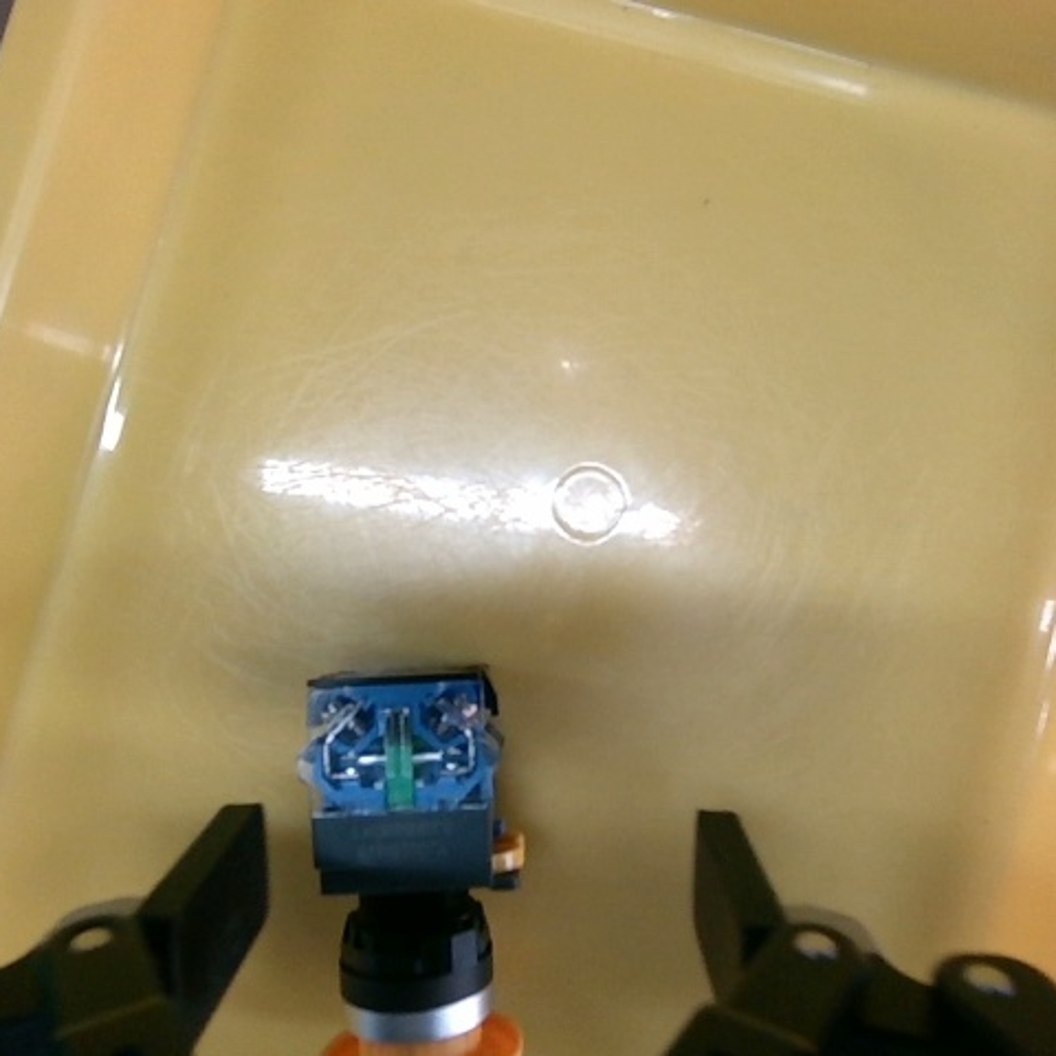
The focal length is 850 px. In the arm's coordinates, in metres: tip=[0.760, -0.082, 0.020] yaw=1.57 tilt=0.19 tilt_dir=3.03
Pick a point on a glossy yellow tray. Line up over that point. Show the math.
Glossy yellow tray: pixel (735, 372)
Spot straight below the gripper: (486, 841)
Offset right in the picture ≈ 0.056 m
Offset up in the picture ≈ 0.095 m
Picture right, in the arm's axes = (cos(yaw), sin(yaw)) = (cos(1.57), sin(1.57)) = (0.001, 1.000)
Picture up, in the arm's axes = (-sin(yaw), cos(yaw)) = (-1.000, 0.001)
Move = offset right · picture right + offset up · picture up = 0.056 · (0.001, 1.000) + 0.095 · (-1.000, 0.001) = (-0.095, 0.056) m
Goal = tip + move = (0.760, -0.082) + (-0.095, 0.056) = (0.665, -0.026) m
Length of the move = √((-0.095)² + 0.056²) = 0.110 m
Lined up already (within 0.02 m)? 0.110 ≥ 0.02, so no
